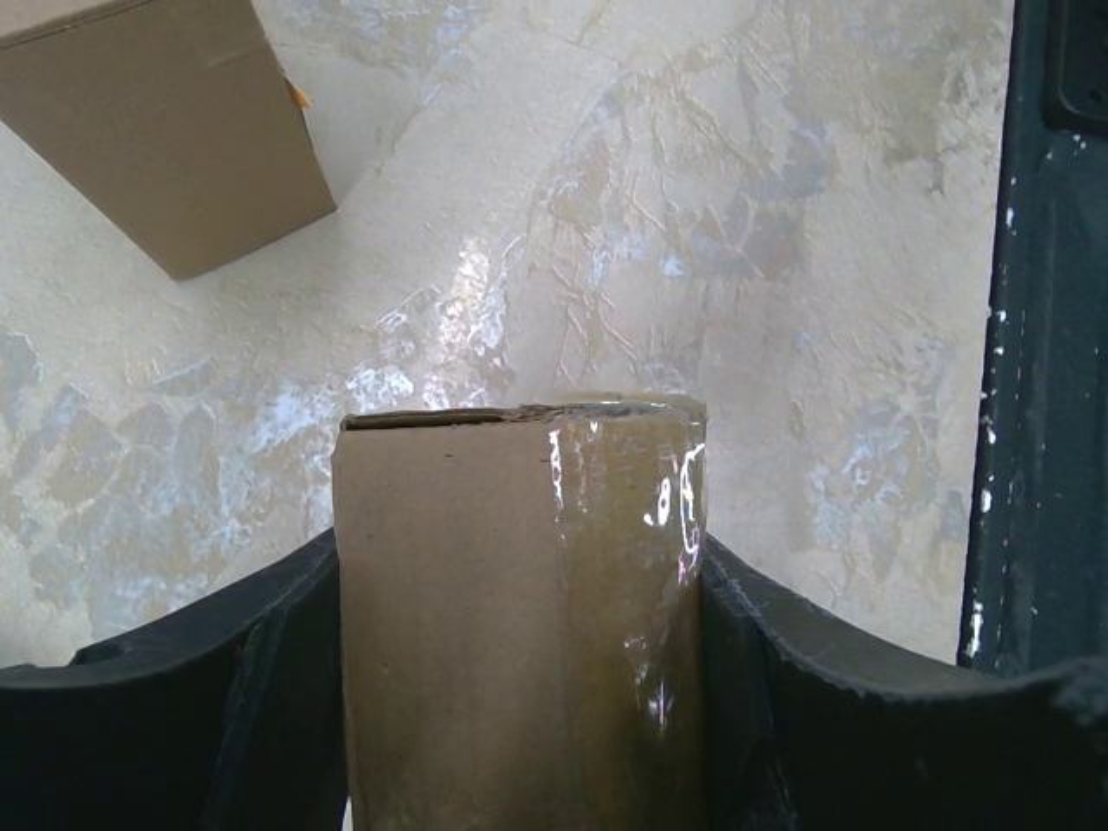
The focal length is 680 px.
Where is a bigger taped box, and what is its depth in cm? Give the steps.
Pixel: (156, 103)
Edges: (47, 162), (275, 57)
Span in the image = √((275 − 47)² + (162 − 57)²) = 251 px
True span ≈ 6.0 cm
Distance from the camera = focal length × true span / span in the image = 680 × 6.0 / 251 = 16.3 cm
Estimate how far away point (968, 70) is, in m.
0.279
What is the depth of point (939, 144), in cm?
27.0
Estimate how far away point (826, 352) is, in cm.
24.6
